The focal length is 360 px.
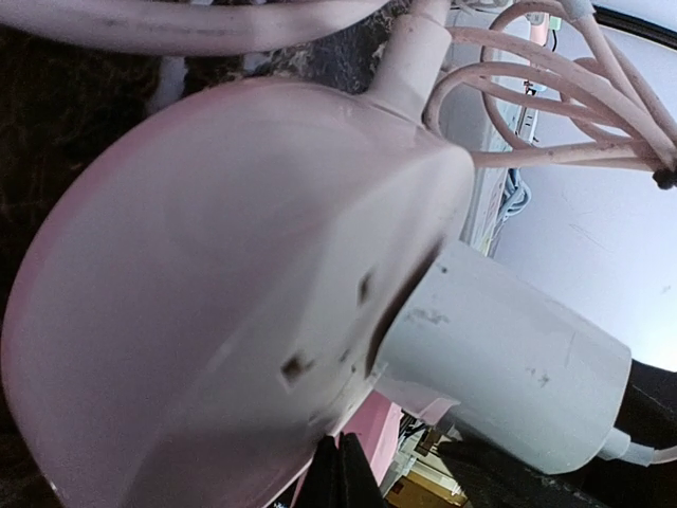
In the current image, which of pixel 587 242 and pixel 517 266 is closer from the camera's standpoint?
pixel 587 242

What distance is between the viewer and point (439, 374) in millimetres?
58

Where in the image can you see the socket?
(212,286)

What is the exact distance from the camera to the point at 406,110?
2.62 inches

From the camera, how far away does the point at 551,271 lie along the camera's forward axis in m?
0.660

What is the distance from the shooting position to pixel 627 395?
6.1 cm

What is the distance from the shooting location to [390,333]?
2.44 inches

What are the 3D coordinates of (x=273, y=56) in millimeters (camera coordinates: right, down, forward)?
(-11, -39, 64)

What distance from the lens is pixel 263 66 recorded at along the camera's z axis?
6.3 centimetres

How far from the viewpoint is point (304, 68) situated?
73 millimetres

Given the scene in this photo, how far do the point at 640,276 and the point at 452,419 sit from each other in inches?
30.87

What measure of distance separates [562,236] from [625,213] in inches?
5.89

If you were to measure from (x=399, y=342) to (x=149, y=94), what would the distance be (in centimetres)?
5.8

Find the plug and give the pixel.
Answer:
(508, 370)

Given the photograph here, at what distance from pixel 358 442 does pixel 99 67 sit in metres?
0.094

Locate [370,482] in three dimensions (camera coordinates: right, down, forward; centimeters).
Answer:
(0.9, 4.8, 6.6)

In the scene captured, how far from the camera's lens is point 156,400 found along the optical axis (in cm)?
3.1

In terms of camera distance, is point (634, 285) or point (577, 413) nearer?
point (577, 413)

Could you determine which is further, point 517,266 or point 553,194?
point 517,266
